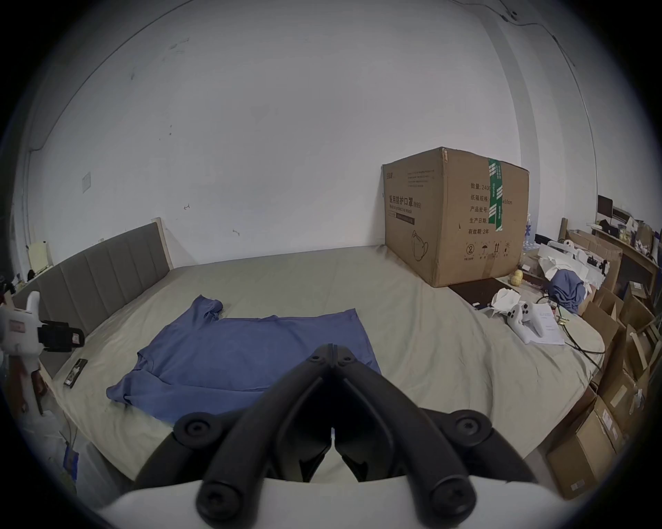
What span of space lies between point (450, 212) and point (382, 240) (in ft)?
2.20

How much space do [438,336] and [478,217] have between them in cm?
45.7

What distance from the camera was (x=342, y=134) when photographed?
0.96m

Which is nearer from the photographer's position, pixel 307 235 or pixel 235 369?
pixel 235 369

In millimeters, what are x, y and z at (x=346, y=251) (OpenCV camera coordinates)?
(88, -74, 1099)

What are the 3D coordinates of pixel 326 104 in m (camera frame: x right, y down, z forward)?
(-0.027, -0.921, 0.883)

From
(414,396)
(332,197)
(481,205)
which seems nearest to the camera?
(414,396)

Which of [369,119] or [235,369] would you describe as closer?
[235,369]

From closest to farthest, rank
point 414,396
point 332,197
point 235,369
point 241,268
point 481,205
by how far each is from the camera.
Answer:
1. point 414,396
2. point 235,369
3. point 481,205
4. point 241,268
5. point 332,197

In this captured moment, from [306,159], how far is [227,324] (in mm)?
936

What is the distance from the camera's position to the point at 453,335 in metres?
0.41

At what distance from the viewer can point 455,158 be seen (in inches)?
19.32

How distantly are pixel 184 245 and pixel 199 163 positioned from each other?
556 millimetres

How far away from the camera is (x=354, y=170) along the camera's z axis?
3.455ft

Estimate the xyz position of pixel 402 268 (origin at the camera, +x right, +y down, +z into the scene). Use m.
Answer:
(0.321, 0.015, 0.834)

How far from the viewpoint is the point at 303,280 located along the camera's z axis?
0.78m

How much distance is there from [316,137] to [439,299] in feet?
3.35

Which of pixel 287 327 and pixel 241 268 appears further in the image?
pixel 241 268

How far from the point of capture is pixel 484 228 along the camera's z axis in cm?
58.0

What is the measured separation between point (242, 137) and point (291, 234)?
0.67 meters

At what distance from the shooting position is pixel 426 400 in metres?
0.27

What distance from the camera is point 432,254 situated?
2.147 ft

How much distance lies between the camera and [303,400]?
0.212 feet
